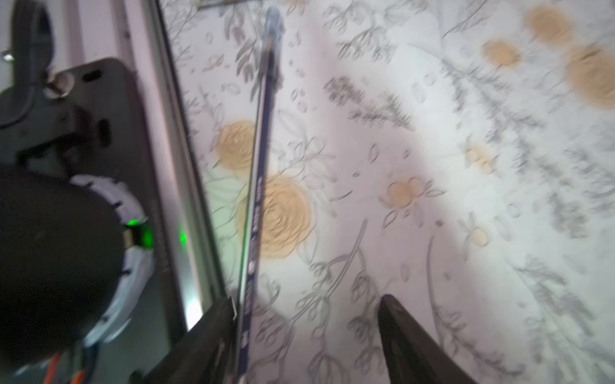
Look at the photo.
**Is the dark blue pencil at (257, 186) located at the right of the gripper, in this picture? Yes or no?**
no

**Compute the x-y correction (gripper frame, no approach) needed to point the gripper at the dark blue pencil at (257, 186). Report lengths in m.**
left 0.025 metres; up 0.039 metres

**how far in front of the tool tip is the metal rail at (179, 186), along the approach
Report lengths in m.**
0.039 metres

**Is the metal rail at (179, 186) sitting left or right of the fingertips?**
left

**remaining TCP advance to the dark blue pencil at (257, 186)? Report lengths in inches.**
1.5 inches

